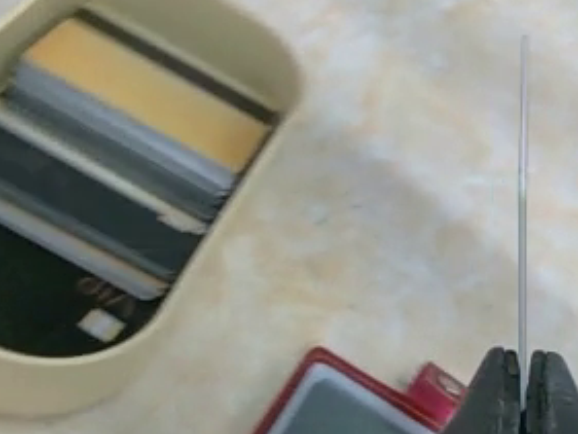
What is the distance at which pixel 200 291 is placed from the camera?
357mm

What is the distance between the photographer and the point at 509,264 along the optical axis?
42.0cm

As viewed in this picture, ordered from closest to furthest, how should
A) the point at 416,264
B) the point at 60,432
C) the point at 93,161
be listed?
1. the point at 60,432
2. the point at 93,161
3. the point at 416,264

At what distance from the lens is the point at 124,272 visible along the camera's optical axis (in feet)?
1.069

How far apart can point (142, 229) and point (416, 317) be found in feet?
0.390

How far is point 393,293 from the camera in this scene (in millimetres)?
386

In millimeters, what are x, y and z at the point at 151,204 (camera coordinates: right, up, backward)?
(-47, 4, -348)

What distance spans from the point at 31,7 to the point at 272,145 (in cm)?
9.7

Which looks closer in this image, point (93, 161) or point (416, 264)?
point (93, 161)

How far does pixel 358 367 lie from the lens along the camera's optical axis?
0.358m

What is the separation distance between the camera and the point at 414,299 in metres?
0.387

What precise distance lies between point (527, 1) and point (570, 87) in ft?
0.250

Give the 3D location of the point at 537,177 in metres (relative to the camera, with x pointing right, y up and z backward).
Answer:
(0.133, 0.022, -0.467)

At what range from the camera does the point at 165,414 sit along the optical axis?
322 millimetres

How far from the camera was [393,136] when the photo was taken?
1.467 feet

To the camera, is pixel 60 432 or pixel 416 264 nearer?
pixel 60 432

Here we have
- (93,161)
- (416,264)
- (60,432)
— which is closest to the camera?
(60,432)

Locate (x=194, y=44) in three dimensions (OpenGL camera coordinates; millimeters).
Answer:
(-37, 72, -400)

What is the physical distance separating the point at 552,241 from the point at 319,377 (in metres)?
0.165

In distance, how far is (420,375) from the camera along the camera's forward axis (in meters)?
0.347

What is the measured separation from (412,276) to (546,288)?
7.3cm

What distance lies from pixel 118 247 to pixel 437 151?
0.604 ft
